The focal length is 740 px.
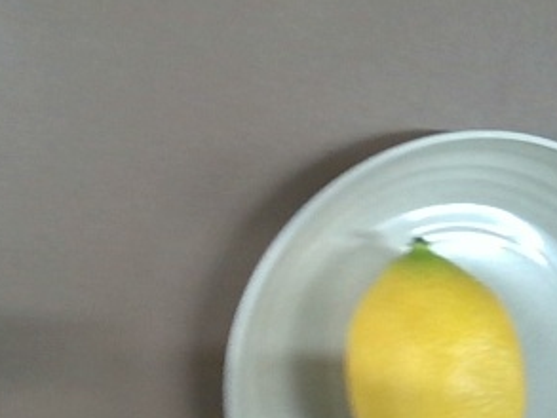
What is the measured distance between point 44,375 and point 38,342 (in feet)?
0.044

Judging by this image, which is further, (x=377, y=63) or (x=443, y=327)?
(x=377, y=63)

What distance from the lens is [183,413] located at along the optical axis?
0.969 ft

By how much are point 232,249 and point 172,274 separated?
26mm

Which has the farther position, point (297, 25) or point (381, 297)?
point (297, 25)

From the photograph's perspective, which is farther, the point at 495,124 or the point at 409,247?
the point at 495,124

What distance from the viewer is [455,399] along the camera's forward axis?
0.796 ft

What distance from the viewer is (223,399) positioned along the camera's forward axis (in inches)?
11.72

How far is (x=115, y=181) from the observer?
0.929ft

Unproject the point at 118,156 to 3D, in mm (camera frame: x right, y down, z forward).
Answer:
(-61, -20, 282)

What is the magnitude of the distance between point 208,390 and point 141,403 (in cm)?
2.7

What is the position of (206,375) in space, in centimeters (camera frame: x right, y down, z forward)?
(-2.9, 6.8, 29.6)

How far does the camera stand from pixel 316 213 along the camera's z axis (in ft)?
0.898

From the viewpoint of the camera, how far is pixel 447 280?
25.7 centimetres

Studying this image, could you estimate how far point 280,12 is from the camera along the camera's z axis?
0.288 meters

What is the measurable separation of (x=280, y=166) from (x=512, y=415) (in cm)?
12.5

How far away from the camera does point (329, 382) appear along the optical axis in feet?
0.968
